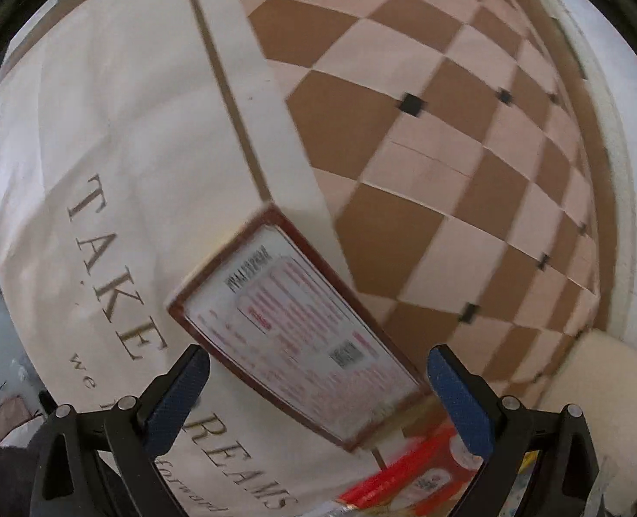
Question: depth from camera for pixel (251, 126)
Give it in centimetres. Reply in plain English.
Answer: The camera sees pixel (251, 126) at a depth of 10.4 cm.

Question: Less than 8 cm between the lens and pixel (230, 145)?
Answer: No

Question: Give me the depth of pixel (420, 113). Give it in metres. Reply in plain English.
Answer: In this image, the depth of pixel (420, 113) is roughly 0.116 m.

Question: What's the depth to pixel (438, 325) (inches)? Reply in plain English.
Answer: The z-distance from the camera to pixel (438, 325) is 5.7 in.

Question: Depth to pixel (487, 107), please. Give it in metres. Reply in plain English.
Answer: The camera sees pixel (487, 107) at a depth of 0.121 m.

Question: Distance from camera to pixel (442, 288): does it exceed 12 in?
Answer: No

